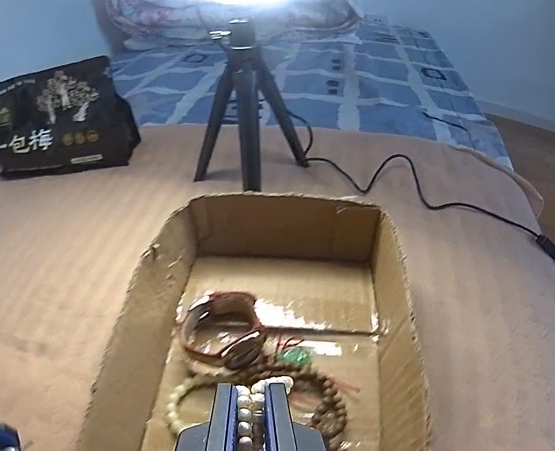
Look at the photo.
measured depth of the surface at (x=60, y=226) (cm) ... 40.6
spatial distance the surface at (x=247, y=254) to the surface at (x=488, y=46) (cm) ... 152.5
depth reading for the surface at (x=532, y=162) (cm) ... 118.5
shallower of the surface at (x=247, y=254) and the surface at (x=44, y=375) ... surface at (x=44, y=375)
